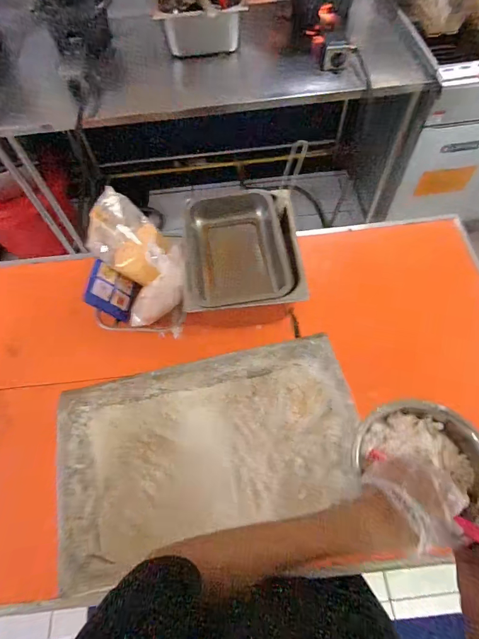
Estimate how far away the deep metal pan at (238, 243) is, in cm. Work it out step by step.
Edge pixels: (183, 252), (300, 252)
True size ≈ 28.2 cm
Size in the image = 300 - 183 = 117 px
Focal length ≈ 360 px
Distance = focal length × true size / size in the image = 360 × 28.2 / 117 = 86.8 cm
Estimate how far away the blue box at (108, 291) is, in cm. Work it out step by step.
Edge pixels: (96, 259), (126, 322)
True size ≈ 16.9 cm
Size in the image = √((126 - 96)² + (322 - 259)²) = 70 px
Distance = focal length × true size / size in the image = 360 × 16.9 / 70 = 86.9 cm
